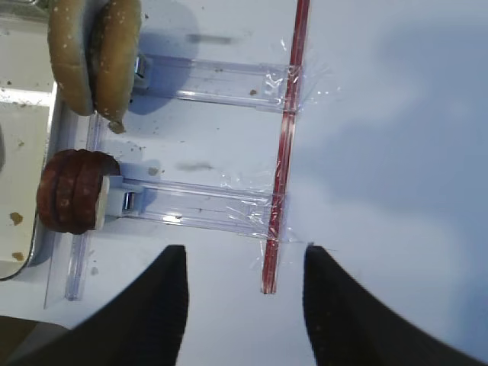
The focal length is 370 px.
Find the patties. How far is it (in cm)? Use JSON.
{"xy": [72, 191], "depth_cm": 26.7}
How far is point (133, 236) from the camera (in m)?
0.323
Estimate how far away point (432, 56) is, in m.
0.308
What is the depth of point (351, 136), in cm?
31.1
